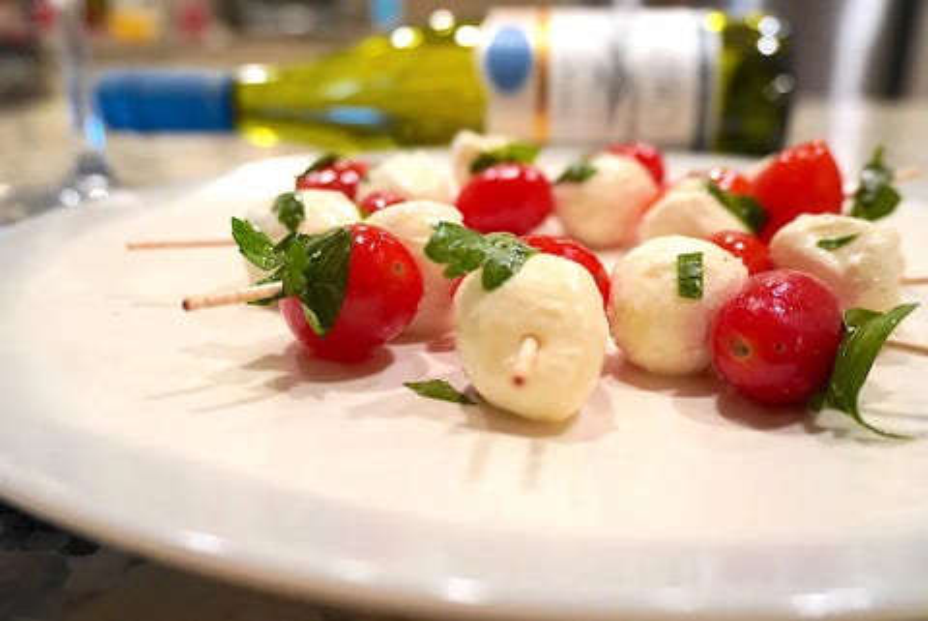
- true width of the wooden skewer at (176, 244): 0.2 centimeters
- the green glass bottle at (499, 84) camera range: 56.8 centimeters
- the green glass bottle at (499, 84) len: 26.6 centimeters
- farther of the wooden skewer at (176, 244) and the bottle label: the bottle label
